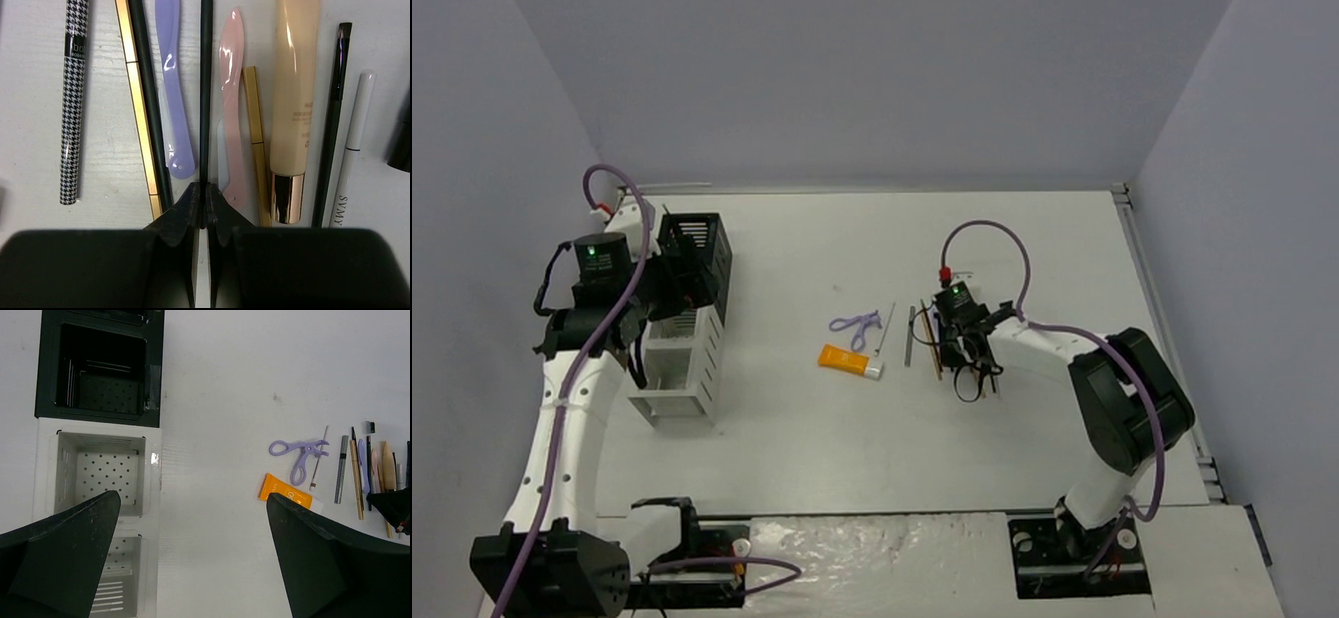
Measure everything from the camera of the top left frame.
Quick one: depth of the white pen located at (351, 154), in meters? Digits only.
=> 0.138
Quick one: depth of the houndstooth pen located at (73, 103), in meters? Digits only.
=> 0.133
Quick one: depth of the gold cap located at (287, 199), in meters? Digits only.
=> 0.133
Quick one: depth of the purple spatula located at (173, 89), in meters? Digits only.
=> 0.132
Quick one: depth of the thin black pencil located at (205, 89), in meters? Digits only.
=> 0.130
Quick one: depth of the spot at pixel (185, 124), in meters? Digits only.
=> 0.136
